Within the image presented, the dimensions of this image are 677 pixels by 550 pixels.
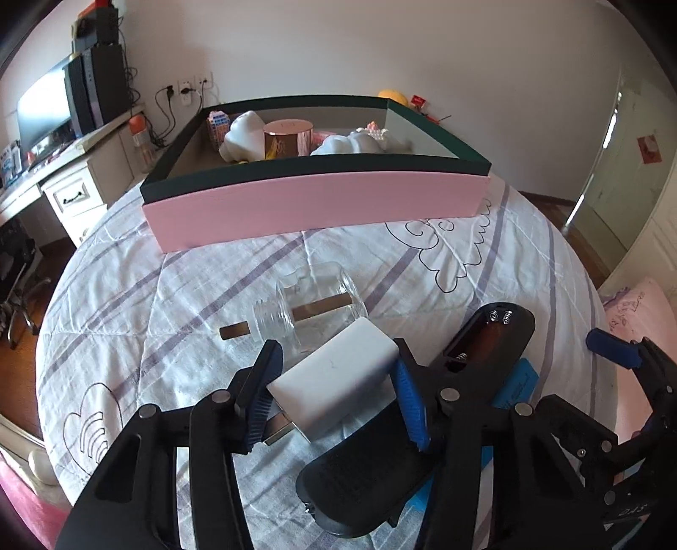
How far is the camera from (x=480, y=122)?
1232 mm

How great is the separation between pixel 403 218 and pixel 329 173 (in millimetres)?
78

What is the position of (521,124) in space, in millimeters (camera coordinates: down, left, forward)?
(-1095, -1340, 1240)

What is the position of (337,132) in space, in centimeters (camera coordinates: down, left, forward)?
(-21.2, -0.7, 33.6)

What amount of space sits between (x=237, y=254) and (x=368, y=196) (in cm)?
10.3

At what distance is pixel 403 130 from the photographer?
311mm

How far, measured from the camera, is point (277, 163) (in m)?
0.15

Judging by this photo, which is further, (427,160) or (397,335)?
(427,160)

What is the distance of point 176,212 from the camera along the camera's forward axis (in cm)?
15.2

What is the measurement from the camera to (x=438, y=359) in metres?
0.12

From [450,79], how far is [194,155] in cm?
147.5

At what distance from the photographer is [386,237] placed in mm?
193

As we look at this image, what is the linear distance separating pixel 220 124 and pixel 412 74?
1.27 meters

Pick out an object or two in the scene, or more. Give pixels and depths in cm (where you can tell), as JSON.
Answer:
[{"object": "pink box", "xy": [313, 207], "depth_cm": 18.1}, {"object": "white plug charger", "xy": [334, 377], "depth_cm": 9.0}, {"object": "black remote", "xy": [487, 334], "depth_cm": 12.4}, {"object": "clear glass bottle", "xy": [313, 305]}, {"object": "desk", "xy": [81, 169]}, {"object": "copper tin", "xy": [288, 140], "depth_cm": 19.7}]

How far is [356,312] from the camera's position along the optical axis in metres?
0.14

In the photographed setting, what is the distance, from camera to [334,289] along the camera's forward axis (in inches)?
6.16

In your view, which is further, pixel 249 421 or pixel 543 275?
pixel 543 275

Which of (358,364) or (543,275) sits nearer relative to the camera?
(358,364)
